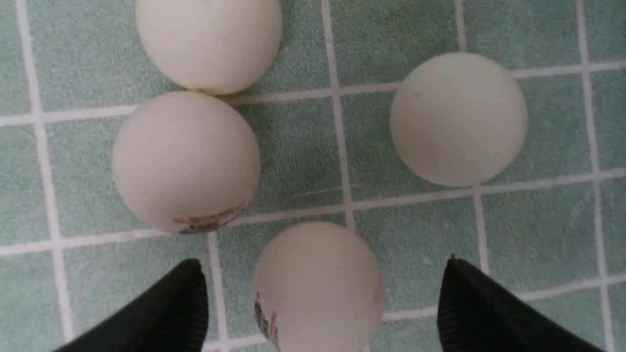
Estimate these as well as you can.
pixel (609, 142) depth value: 6.6 in
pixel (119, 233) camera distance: 5.6 in
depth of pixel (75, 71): 5.5 in
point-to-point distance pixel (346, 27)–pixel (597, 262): 5.0 in
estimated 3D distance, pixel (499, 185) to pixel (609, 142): 1.9 in
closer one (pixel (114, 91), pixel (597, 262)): Pixel (114, 91)
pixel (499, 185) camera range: 6.3 in
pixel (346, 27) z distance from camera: 6.0 in
